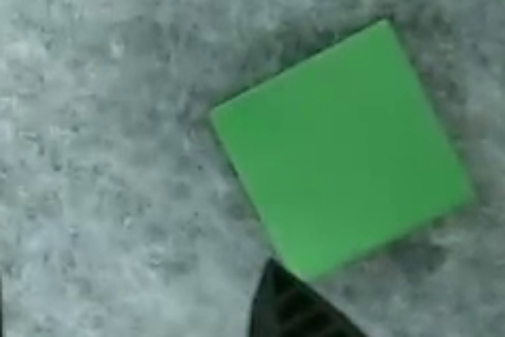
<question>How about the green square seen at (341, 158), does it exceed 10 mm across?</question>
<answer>Yes.</answer>
